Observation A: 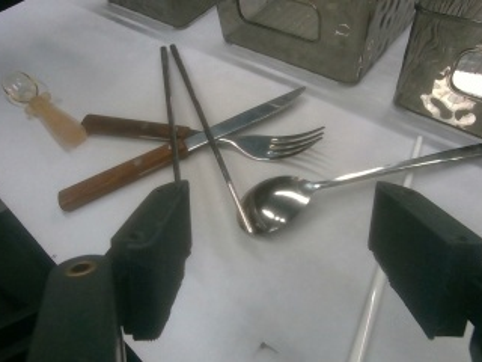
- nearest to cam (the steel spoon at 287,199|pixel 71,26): The steel spoon at 287,199
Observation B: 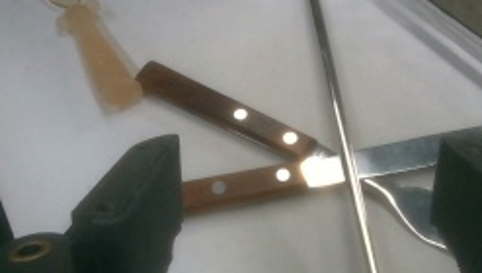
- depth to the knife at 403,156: 18.1 cm
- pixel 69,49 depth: 24.7 cm
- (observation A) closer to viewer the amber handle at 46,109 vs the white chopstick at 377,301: The white chopstick
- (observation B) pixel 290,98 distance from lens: 21.4 cm
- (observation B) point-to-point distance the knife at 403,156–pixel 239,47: 10.7 cm
